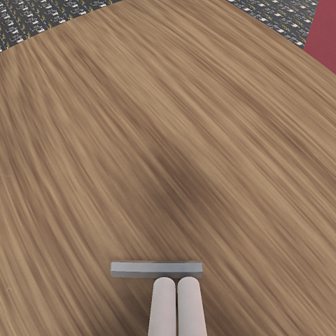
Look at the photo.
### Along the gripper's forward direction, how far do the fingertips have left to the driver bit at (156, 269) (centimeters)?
0.7 centimeters

